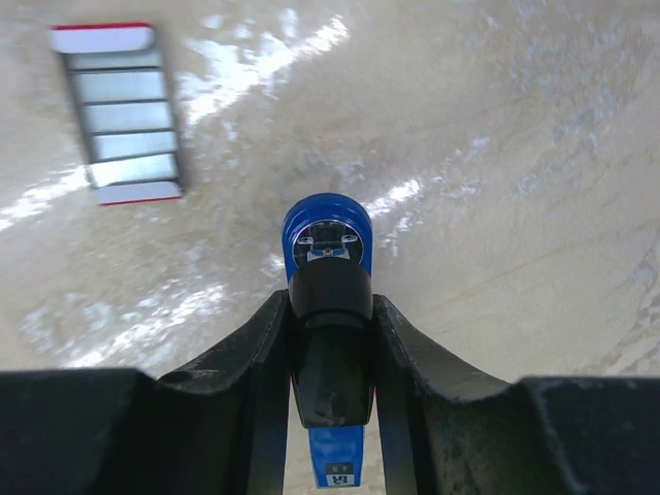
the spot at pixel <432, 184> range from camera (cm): 21.2
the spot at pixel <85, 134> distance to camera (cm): 17.6
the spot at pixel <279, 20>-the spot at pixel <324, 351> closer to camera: spot at pixel <324, 351>
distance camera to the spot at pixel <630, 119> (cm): 21.5
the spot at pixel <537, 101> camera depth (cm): 20.5
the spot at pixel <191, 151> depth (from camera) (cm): 19.0
